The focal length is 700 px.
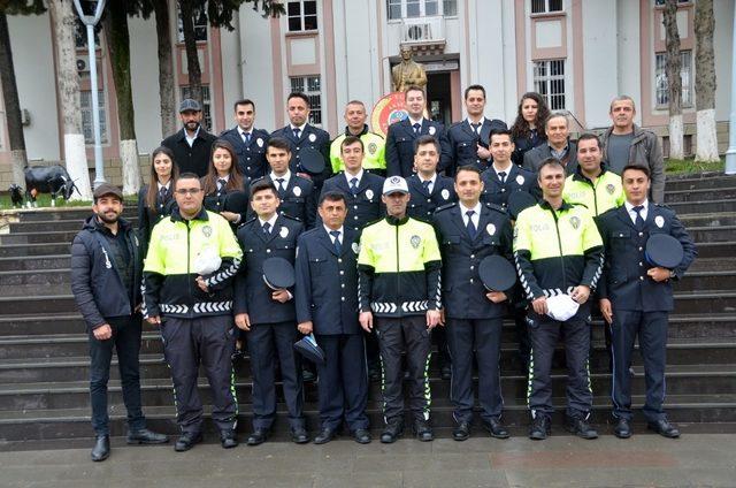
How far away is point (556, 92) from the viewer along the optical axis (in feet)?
78.6

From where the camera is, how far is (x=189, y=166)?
727 centimetres

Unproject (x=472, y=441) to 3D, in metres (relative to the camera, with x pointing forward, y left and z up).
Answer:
(5.60, -0.83, -1.57)

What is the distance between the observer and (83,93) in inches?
1027

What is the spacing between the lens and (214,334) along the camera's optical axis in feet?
18.5

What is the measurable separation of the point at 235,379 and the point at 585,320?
3172 millimetres

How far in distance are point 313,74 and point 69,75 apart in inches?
496

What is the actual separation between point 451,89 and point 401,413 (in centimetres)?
2058

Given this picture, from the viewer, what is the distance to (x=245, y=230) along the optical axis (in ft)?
19.3

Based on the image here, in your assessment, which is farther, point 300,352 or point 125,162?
point 125,162

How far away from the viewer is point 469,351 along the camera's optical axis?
572 cm

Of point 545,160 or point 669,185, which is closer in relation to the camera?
point 545,160

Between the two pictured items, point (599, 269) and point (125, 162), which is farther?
point (125, 162)

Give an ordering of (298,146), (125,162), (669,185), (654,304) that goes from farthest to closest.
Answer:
(125,162), (669,185), (298,146), (654,304)

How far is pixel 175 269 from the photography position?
562 centimetres

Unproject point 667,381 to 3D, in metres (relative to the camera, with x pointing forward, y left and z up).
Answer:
(6.14, -2.62, -1.20)

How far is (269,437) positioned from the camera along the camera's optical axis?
586cm

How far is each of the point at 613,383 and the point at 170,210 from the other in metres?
3.97

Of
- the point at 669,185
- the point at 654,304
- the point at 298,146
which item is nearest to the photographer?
the point at 654,304

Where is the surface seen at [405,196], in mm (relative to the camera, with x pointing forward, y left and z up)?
(5621, -299, 382)

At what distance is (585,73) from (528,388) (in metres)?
19.9

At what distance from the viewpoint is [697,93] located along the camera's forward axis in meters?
17.5

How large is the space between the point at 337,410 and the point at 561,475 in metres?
1.86
